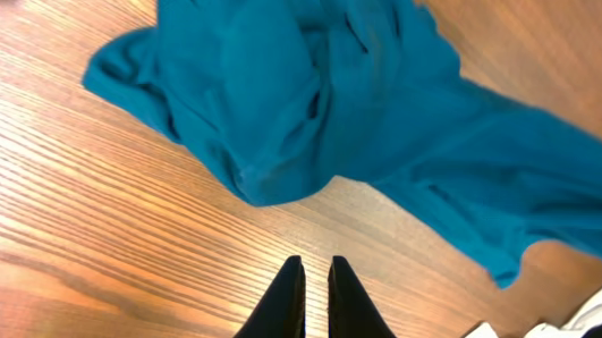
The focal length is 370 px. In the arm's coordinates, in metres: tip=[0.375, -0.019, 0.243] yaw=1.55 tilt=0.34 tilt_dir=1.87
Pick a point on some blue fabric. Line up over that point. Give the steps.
Blue fabric: pixel (290, 76)
Where the gripper would land: (230, 93)
Gap right in the image ≈ 0.049 m
Gap up in the image ≈ 0.011 m
Image right, in the arm's axes = (cos(yaw), sin(yaw)) = (cos(1.55), sin(1.55)) = (0.021, 1.000)
Image up, in the arm's axes = (-sin(yaw), cos(yaw)) = (-1.000, 0.021)
Move = gap right × image right + gap up × image up = 0.049 × (0.021, 1.000) + 0.011 × (-1.000, 0.021) = (-0.010, 0.049) m
New position = tip + move = (0.375, -0.019) + (-0.010, 0.049) = (0.365, 0.030) m
Length of the move = √((-0.010)² + 0.049²) = 0.050 m
Lined up already (within 0.02 m)? 0.050 ≥ 0.02, so no
